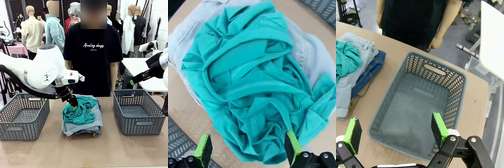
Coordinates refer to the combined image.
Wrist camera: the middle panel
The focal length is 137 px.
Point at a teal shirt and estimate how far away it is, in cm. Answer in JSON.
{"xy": [252, 86], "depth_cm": 15.6}
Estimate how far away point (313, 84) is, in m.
0.17
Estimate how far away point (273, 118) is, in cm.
16.6
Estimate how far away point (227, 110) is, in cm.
18.1
